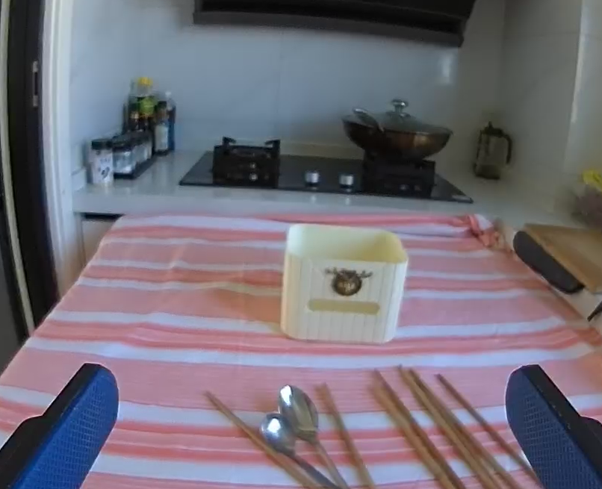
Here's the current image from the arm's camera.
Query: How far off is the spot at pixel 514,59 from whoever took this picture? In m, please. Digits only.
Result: 1.344
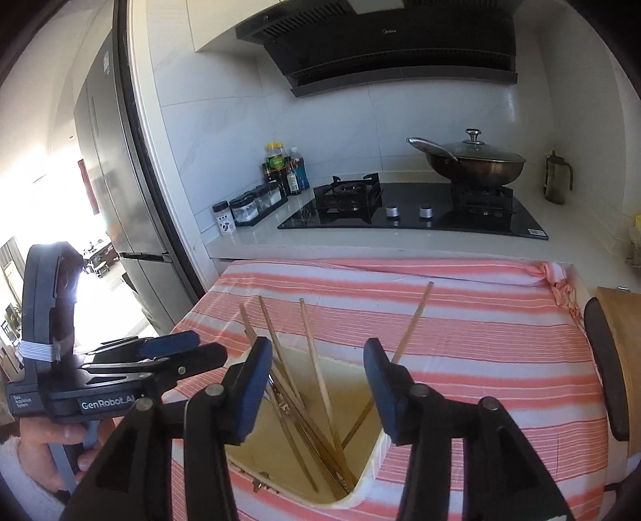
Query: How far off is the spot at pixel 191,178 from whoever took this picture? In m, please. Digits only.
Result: 0.675
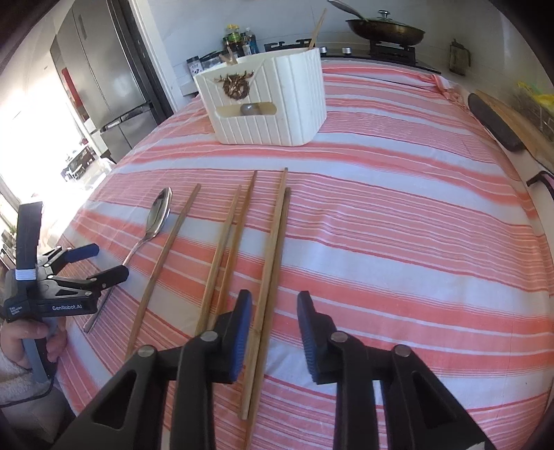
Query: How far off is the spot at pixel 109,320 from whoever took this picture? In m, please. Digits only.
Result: 0.160
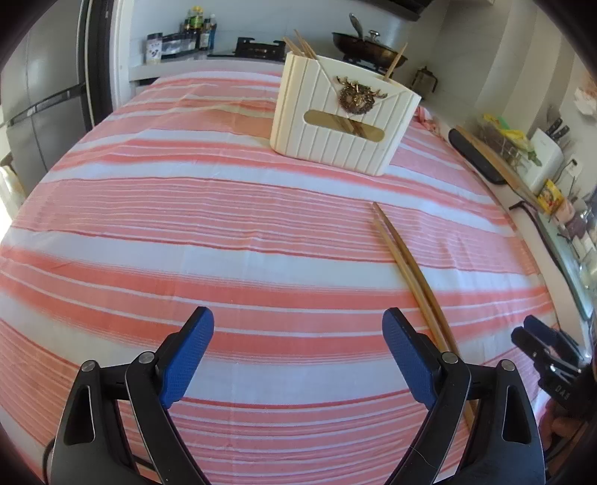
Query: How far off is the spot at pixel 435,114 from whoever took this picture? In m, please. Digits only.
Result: 0.607
